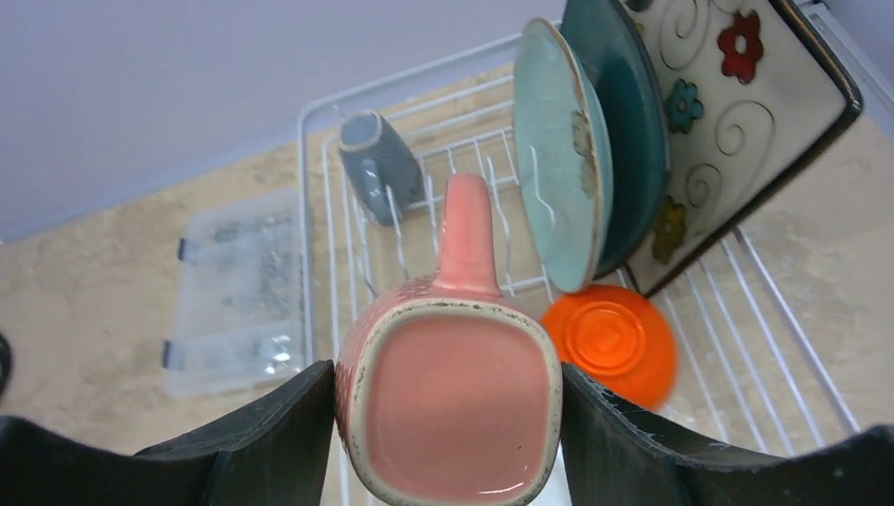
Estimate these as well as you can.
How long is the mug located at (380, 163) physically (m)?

roughly 0.094m

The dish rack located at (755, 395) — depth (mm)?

roughly 344mm

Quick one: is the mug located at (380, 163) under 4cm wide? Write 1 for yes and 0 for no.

0

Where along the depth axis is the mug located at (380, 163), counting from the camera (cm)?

roughly 40.0cm

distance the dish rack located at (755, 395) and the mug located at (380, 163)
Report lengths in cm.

roughly 35.3cm

